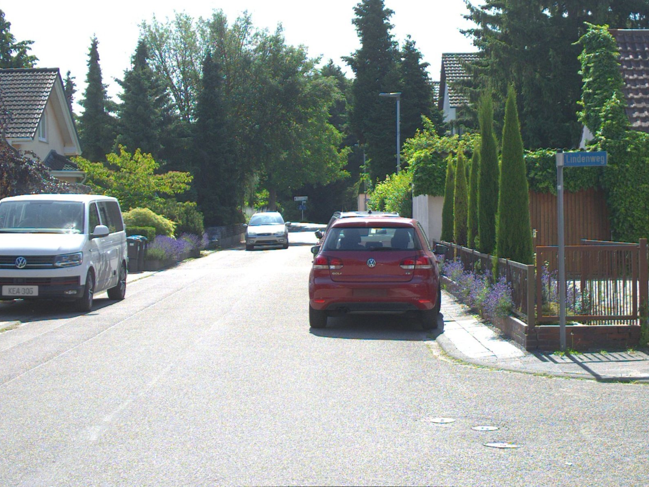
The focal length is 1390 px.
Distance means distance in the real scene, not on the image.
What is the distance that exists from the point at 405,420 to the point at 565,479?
2580mm

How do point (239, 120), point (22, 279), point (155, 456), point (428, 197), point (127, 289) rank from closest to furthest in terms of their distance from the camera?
point (155, 456), point (22, 279), point (127, 289), point (428, 197), point (239, 120)

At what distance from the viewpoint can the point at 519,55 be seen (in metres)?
54.3

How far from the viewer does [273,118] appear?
6777cm

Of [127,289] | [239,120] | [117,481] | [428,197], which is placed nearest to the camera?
[117,481]

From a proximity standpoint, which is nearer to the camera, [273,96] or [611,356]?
[611,356]

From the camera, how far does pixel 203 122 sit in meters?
64.0

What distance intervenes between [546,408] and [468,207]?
43.5 feet

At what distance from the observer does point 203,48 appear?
67418 millimetres

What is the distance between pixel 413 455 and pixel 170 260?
30320mm

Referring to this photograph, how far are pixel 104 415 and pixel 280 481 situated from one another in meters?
3.22

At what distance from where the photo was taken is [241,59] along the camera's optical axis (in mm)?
66790

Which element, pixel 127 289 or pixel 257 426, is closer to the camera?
pixel 257 426

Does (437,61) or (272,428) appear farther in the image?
(437,61)

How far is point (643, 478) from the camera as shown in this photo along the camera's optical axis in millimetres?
8082

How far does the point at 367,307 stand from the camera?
18163 mm

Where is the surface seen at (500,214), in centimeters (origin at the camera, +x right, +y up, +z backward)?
(253, 41, -1996)

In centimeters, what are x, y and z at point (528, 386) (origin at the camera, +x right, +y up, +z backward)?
(185, -129, -1259)

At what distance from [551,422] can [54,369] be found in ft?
20.6

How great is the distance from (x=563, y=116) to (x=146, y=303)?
33.9 metres

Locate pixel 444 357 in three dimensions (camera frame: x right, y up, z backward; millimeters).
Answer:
(1334, -1255, -15389)

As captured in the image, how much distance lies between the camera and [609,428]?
1004cm

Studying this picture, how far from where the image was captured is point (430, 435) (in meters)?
9.90
